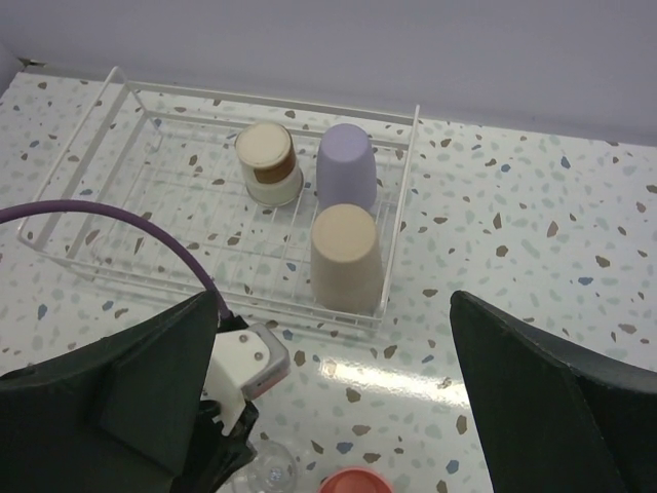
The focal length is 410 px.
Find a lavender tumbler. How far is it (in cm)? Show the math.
Position in the image: (345, 156)
Edges: (317, 166), (375, 166)
Size in the image = 375 − 317 = 58 px
Actual size ≈ 6.7 cm
Depth = focal length × actual size / size in the image = 410 × 6.7 / 58 = 47.4 cm
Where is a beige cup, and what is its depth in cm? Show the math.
Position in the image: (345, 254)
Edges: (311, 258), (380, 258)
Size in the image = 380 − 311 = 69 px
Actual size ≈ 6.5 cm
Depth = focal length × actual size / size in the image = 410 × 6.5 / 69 = 38.6 cm
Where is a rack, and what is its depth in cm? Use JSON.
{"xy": [149, 151], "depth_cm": 63.1}
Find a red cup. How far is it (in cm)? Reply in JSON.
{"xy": [363, 478], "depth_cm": 36.1}
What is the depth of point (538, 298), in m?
0.515
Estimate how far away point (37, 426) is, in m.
0.063
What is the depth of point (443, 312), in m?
0.512
